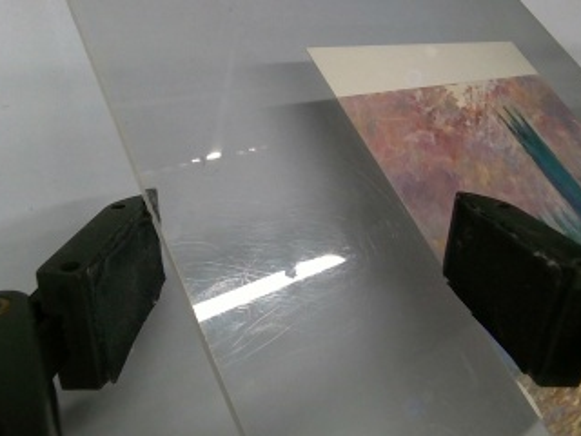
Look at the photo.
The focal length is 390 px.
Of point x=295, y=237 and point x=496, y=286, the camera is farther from point x=295, y=237.
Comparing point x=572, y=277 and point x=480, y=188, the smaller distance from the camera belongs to point x=572, y=277.
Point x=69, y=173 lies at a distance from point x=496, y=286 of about 11.2 cm.
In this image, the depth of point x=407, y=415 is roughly 11.9 cm.
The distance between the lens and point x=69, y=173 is 10.9 cm.
